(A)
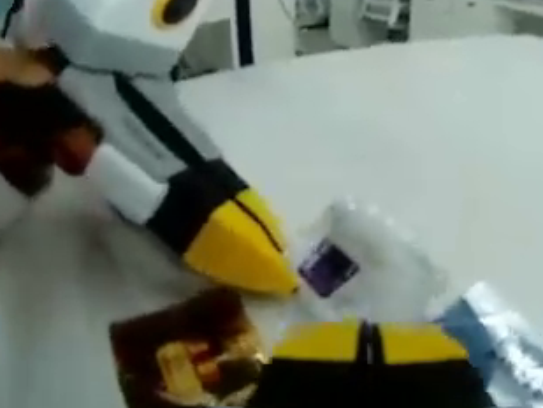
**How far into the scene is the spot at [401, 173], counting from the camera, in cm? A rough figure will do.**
25

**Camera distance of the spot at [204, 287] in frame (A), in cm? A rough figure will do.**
18

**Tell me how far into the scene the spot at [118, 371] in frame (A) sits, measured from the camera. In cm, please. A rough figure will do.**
14

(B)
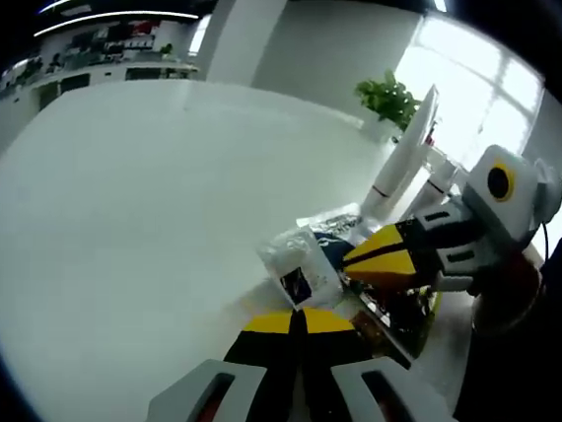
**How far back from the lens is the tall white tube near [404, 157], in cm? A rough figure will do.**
21

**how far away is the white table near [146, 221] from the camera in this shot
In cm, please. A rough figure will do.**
14

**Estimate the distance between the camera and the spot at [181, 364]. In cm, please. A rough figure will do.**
8

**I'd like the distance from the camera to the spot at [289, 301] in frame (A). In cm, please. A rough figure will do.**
17

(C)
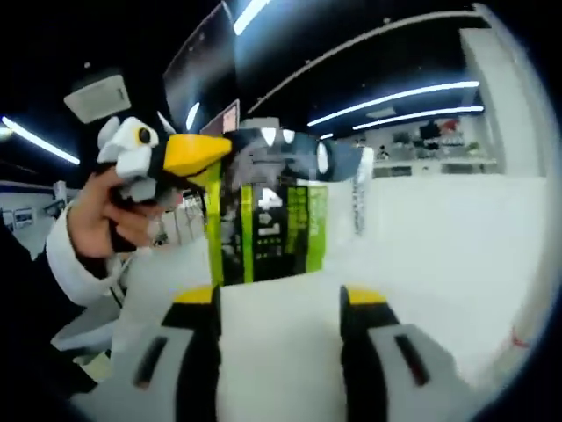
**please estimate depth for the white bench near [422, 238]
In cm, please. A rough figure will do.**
21

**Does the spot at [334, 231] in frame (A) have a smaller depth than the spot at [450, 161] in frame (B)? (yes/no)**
yes

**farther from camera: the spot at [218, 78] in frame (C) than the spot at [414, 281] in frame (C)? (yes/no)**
yes

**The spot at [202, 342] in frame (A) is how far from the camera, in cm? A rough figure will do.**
15

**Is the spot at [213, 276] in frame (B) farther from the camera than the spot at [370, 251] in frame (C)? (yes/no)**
no

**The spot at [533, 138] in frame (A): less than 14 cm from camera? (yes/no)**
no

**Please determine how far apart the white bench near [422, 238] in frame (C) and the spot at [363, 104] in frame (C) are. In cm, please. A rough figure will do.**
513

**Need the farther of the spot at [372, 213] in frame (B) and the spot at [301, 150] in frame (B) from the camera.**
spot at [301, 150] in frame (B)

